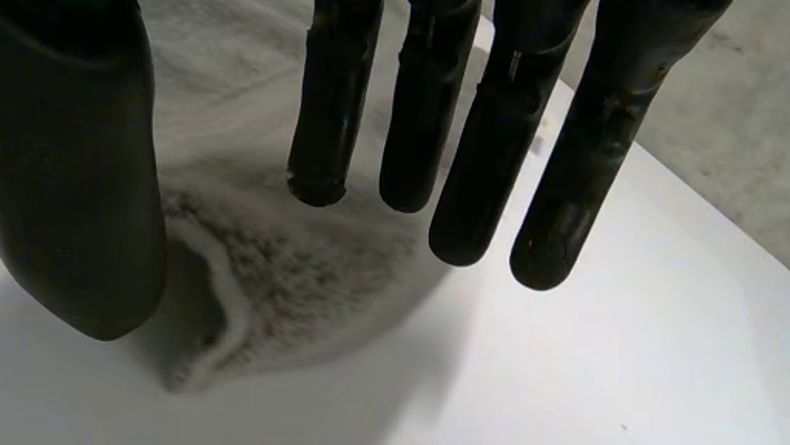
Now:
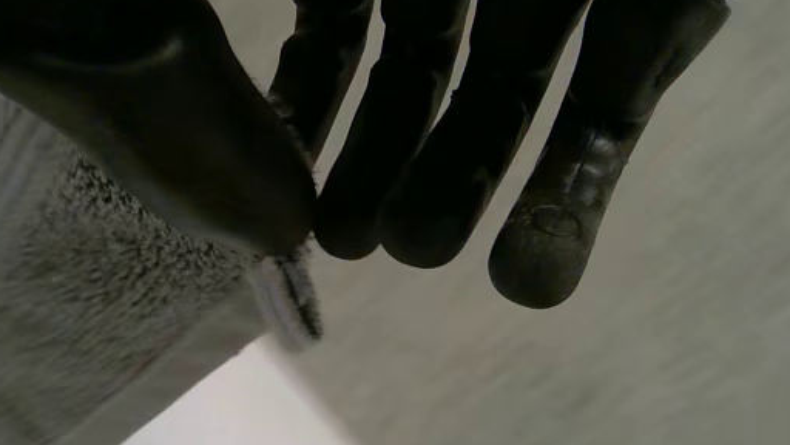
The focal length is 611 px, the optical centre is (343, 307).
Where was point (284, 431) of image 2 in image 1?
[706, 236]
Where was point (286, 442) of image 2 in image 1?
[714, 247]
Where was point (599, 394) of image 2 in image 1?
out of view
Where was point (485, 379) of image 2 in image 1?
out of view
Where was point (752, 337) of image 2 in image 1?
out of view
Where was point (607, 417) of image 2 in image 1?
out of view
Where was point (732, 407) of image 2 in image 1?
out of view
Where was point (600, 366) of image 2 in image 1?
out of view
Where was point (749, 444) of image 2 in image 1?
out of view
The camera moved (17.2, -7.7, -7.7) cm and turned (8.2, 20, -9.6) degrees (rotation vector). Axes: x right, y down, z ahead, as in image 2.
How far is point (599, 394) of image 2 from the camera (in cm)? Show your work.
Same point in image 1: out of view, so can't triangulate
Depth by eye ≈ 70.8 cm
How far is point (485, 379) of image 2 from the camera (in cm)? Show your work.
Same point in image 1: out of view, so can't triangulate
Depth by eye ≈ 72.9 cm
